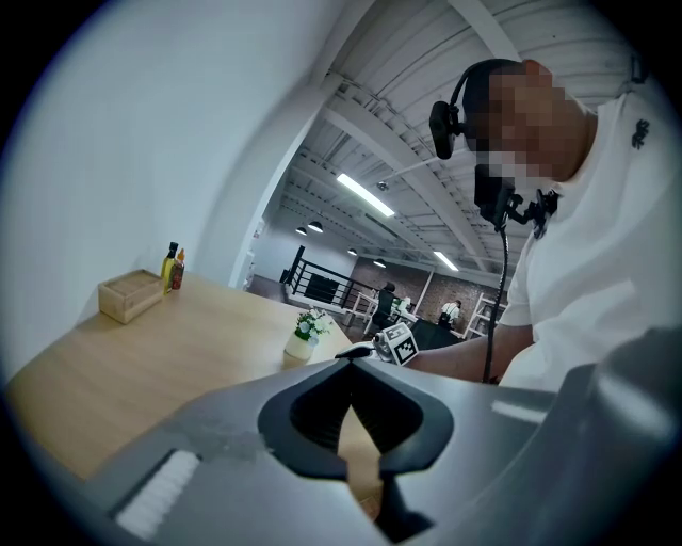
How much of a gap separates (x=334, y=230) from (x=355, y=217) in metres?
0.807

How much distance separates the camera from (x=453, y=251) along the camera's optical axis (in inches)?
149.32

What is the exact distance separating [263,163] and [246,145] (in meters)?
0.199

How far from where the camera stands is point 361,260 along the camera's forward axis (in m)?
5.011

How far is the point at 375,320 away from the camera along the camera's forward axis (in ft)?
9.988

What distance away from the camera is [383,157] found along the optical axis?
1715mm

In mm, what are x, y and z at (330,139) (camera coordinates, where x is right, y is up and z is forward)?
(-231, 2187, 2141)

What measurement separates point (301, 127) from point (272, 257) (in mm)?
4035

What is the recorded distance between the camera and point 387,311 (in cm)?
319.1

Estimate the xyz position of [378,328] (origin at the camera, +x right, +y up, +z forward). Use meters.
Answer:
(0.734, -1.179, 3.396)

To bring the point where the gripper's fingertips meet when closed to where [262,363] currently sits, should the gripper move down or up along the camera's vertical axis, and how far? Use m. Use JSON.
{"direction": "down", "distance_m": 0.215}

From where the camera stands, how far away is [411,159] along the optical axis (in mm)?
1775

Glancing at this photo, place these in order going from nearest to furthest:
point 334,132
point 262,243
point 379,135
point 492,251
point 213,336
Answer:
point 213,336
point 379,135
point 334,132
point 492,251
point 262,243

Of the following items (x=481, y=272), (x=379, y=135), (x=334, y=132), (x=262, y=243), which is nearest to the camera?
(x=379, y=135)

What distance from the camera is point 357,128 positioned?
1.400m

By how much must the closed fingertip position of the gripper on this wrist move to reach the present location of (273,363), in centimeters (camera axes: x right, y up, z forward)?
(-23.5, -22.5, 34.0)

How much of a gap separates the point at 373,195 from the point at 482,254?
9.969 ft

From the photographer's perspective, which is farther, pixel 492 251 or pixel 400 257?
pixel 400 257

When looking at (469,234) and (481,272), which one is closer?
(469,234)

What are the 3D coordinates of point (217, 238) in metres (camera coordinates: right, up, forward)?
(-0.928, 0.269, 0.986)

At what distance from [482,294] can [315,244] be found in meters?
4.772

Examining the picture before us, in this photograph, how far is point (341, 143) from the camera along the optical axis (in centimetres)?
217.2

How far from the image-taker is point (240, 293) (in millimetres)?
835

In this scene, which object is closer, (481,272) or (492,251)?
(492,251)

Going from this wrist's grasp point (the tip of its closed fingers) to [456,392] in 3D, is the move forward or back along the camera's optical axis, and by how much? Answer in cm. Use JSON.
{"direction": "back", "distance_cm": 5.4}

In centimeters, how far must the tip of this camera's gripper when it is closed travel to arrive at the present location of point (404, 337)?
29.3

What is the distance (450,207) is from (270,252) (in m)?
4.607
